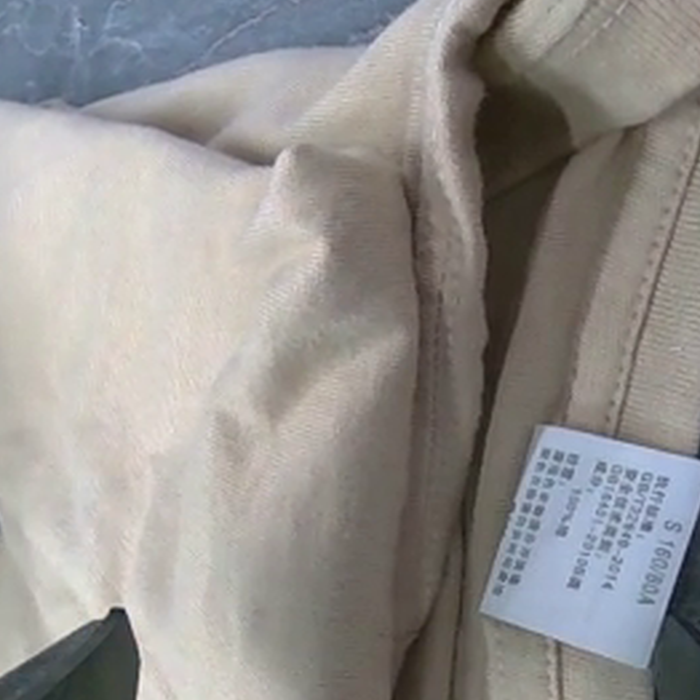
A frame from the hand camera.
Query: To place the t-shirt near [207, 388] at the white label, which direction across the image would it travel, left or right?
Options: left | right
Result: right
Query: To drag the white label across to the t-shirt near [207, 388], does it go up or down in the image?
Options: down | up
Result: up
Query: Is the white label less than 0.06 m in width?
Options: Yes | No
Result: Yes
